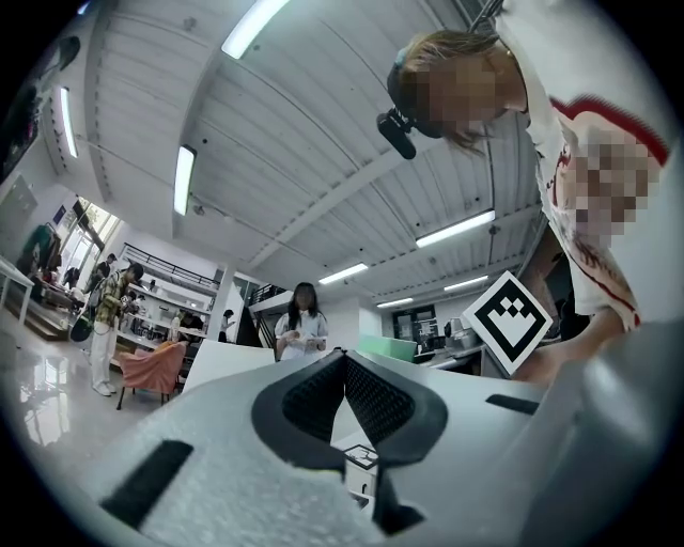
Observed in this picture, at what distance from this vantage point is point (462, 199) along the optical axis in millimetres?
2043

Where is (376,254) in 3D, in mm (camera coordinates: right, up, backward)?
(735, 396, -3506)

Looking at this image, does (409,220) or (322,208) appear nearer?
(322,208)

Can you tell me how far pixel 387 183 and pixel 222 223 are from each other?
297.0 centimetres

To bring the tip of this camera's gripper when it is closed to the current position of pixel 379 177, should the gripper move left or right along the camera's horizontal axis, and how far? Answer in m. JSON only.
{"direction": "right", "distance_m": 0.470}

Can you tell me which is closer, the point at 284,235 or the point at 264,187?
the point at 264,187

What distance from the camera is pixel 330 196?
2.06 m

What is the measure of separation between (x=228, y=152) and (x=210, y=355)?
2.39 metres

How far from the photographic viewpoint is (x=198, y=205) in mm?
1747

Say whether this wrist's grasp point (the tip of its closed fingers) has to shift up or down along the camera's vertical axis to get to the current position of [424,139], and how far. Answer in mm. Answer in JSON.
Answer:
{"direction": "up", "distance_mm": 1486}

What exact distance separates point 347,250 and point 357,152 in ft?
6.55

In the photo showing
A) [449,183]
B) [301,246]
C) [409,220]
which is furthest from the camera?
[301,246]

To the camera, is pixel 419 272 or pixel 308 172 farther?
pixel 419 272

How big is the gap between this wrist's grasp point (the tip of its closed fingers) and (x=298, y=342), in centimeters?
136.7

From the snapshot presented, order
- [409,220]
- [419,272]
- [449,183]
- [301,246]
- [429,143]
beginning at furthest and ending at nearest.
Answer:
[419,272] → [301,246] → [409,220] → [449,183] → [429,143]

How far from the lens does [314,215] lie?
227.9cm

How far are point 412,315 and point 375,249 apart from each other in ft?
10.95

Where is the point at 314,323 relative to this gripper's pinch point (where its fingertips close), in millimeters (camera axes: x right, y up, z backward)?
(-272, -412, -1324)

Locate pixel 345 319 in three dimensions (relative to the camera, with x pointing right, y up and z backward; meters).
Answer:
(0.075, -1.566, -5.200)

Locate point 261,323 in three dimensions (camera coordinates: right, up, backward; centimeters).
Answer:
(-397.0, -244.9, -712.9)

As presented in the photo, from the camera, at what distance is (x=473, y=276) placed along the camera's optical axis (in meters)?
3.96

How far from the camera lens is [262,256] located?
3.33 m

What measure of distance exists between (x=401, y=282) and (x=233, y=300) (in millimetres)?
6482

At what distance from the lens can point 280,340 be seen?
134.0 centimetres

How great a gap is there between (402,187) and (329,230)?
4.617ft

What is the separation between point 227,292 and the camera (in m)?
3.12

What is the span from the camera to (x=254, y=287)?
828.5cm
